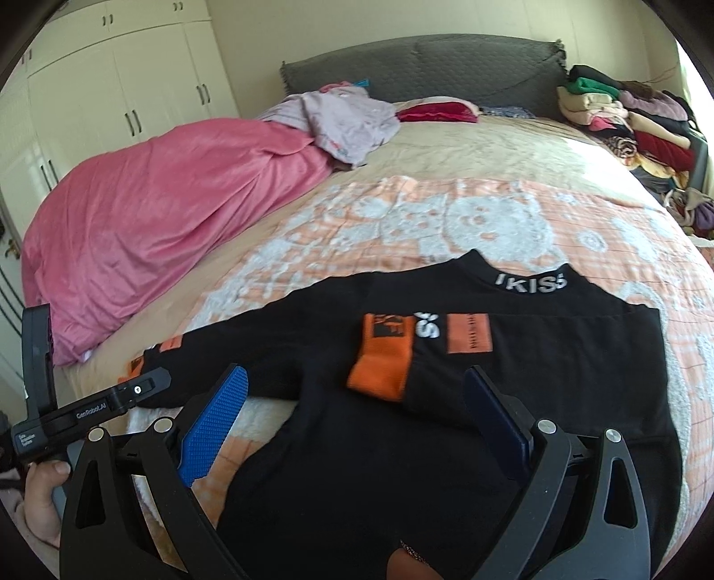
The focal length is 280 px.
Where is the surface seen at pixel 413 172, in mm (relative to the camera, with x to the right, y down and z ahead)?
(147, -304, 636)

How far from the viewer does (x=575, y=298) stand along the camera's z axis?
0.782 ft

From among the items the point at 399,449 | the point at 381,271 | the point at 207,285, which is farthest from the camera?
the point at 207,285

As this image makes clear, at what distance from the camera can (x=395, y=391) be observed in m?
0.209

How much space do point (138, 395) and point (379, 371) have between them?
198 mm

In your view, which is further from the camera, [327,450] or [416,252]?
[416,252]

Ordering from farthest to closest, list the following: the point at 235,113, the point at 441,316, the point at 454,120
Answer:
the point at 235,113, the point at 454,120, the point at 441,316

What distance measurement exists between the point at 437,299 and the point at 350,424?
15.8 centimetres

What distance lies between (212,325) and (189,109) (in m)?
2.479

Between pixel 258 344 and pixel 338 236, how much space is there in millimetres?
239

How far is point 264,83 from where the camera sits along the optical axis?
186.5cm

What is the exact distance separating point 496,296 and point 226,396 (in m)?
0.273

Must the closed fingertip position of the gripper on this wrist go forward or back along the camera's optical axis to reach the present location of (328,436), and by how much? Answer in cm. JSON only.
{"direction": "forward", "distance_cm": 6.8}

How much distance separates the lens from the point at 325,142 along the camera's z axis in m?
0.699

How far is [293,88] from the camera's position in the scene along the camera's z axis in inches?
67.12

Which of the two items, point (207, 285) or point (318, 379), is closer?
point (318, 379)

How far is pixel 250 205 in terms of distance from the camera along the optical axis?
57.2 cm

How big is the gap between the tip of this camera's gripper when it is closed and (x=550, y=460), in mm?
96

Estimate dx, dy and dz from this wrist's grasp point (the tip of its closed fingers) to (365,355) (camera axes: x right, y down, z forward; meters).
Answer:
(0.009, 0.020, 0.116)

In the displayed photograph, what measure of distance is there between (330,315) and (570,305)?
0.894 ft

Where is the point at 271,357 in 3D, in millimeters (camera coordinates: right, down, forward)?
(-84, 64, 262)

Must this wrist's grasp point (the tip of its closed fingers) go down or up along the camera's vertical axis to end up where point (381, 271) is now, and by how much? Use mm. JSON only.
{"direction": "up", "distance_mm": 62}

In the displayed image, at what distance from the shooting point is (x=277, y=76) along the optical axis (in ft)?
5.873

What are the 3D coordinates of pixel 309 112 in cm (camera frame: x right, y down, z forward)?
(-13.9, -55.7, 70.5)

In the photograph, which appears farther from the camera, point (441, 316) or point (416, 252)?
point (416, 252)

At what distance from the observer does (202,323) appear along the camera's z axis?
0.360 meters

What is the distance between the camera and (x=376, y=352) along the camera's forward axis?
24.6 cm
